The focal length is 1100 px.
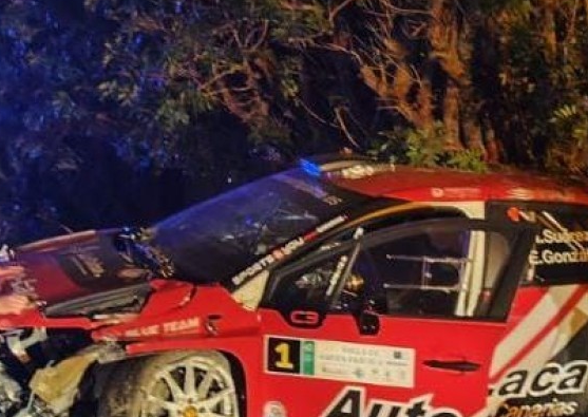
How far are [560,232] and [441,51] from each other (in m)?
2.02

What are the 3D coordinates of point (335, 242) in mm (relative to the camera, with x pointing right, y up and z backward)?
(200, -164, -5307)

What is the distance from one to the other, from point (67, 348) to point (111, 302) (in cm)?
32

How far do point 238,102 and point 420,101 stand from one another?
1.54m

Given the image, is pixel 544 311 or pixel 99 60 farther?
pixel 99 60

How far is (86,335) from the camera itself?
505cm

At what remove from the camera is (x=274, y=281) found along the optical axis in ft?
17.1

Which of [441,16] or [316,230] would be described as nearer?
[316,230]

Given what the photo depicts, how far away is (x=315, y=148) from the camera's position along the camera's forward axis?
8541 millimetres

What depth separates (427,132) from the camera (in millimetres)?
7121

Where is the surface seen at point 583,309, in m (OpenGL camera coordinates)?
(1.50, -0.52, -5.63)

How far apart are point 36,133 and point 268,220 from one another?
5053mm

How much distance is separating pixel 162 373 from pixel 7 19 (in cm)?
523

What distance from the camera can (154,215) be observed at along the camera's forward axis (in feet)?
38.7

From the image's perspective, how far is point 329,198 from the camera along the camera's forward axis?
5630 millimetres

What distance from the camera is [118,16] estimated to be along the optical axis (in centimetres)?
824

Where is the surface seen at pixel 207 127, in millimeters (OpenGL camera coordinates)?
(-711, 667, -9074)

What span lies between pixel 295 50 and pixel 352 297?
10.6 feet

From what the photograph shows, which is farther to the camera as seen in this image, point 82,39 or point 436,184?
point 82,39

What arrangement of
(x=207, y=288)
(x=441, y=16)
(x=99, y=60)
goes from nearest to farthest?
1. (x=207, y=288)
2. (x=441, y=16)
3. (x=99, y=60)

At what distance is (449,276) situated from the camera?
5411 mm

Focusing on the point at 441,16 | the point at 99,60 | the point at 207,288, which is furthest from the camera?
the point at 99,60

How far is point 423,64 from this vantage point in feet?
24.9
